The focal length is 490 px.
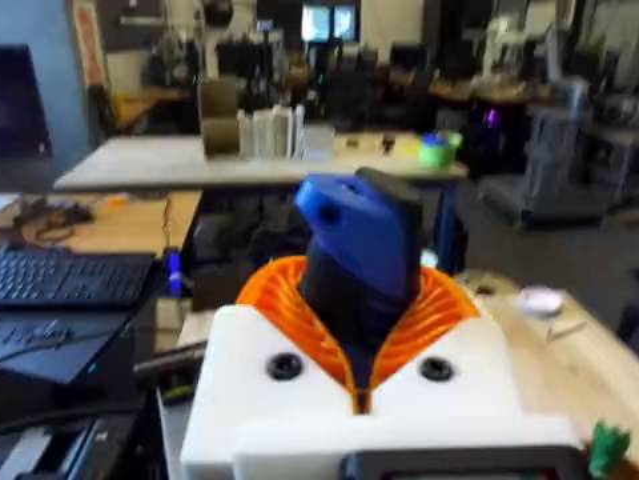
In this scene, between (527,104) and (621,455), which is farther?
(527,104)

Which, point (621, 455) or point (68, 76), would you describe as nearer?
point (621, 455)

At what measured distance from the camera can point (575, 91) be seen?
139.08 inches

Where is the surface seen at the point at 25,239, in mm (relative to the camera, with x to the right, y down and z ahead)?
(-795, -2, 1373)

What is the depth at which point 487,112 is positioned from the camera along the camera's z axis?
13.665 ft

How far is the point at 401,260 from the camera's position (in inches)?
6.51

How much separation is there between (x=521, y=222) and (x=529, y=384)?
2961mm

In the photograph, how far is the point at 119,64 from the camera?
3.80m

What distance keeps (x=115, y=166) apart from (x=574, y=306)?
1678 millimetres

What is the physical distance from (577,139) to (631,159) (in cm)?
45.9

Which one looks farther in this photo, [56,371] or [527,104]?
[527,104]

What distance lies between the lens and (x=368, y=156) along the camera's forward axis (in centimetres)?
221.2

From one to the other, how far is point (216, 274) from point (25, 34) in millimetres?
2088

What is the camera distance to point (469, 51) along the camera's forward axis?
4310 mm

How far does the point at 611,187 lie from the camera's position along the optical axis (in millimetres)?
3801

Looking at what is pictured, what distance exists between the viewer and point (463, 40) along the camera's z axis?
14.089 ft

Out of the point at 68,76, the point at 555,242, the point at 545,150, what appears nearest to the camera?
the point at 68,76

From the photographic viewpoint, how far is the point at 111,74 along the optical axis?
3.68 m

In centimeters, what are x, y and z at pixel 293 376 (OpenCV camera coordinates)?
(-0.7, 3.5, 12.7)

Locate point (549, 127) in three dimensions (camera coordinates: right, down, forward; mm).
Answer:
(1719, -844, 3546)

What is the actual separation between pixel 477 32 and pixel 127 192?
365.6 cm

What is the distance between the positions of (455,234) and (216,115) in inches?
48.34

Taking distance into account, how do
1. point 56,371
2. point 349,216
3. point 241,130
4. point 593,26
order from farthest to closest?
point 593,26, point 241,130, point 56,371, point 349,216
